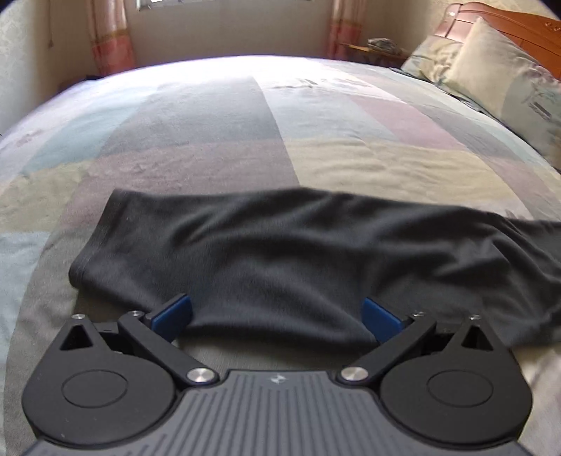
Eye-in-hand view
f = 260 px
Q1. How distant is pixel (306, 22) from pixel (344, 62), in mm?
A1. About 1114mm, straight-line.

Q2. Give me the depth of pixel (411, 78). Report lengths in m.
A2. 0.956m or so.

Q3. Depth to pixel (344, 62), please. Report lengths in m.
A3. About 1.008m.

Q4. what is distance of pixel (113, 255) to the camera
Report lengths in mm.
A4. Estimated at 157mm.

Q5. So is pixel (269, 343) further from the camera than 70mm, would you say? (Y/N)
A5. Y

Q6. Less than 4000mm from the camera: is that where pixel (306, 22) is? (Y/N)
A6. Y

